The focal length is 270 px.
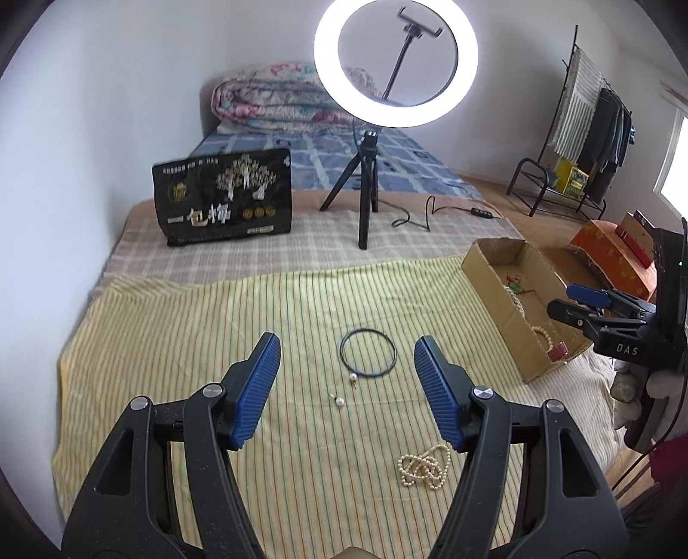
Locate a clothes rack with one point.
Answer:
(593, 142)

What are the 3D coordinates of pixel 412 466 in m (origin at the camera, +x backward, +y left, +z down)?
(-0.215, -0.070, 0.204)

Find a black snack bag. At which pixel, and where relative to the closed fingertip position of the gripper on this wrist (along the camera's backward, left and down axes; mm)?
(224, 198), offset (-259, 196, -154)

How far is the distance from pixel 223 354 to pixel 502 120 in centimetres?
226.5

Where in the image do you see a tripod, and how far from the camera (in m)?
(368, 189), 0.443 m

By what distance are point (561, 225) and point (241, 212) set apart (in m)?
2.401

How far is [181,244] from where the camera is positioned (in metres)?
0.397

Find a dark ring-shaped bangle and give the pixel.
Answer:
(368,353)

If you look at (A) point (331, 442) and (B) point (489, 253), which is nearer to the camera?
(A) point (331, 442)

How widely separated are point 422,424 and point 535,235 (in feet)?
5.467

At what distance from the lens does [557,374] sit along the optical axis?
30.5cm

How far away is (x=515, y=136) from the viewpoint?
1.654 meters

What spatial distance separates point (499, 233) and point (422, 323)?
0.411 metres

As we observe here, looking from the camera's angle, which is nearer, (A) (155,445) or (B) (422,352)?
(A) (155,445)

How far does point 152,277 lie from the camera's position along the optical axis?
333mm

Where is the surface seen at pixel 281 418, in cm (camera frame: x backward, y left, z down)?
(-23.8, 6.6, 15.2)

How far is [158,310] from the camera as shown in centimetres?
29.7

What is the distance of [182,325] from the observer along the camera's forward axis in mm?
289

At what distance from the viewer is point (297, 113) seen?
96.5cm

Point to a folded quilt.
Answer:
(275,99)

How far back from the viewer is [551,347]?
0.331 metres

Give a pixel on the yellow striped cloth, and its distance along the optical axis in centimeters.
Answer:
(180,326), 28.8 centimeters
